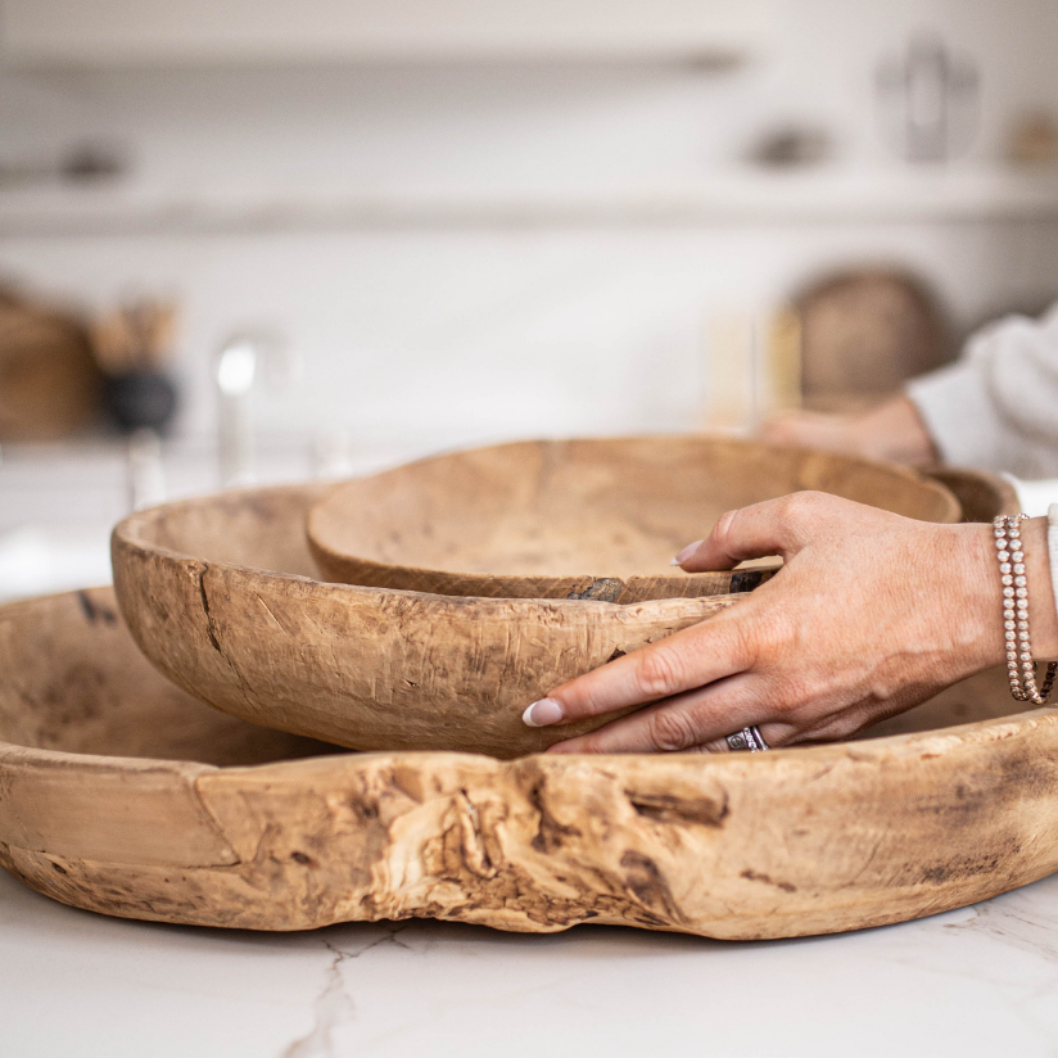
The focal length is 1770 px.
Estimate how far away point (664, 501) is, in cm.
85.4
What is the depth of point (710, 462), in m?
0.845
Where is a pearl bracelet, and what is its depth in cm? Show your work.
Location: (1018, 614)
Endpoints: (1003, 514), (1032, 704)
Span in pixels = sqrt((1032 - 1003)**2 + (704 - 514)**2) = 192 px
Physical span ~ 6.5 cm
Distance from the camera = focal length * physical span / span in pixels = 1770 * 6.5 / 192 = 59.9 cm
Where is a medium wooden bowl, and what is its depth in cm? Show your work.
Location: (358, 634)
Endpoints: (127, 611), (982, 511)
Span in pixels = sqrt((982 - 127)**2 + (611 - 511)**2) = 861 px
Physical span ~ 27.6 cm
Distance from the camera = focal length * physical span / span in pixels = 1770 * 27.6 / 861 = 56.7 cm
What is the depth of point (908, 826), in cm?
53.6
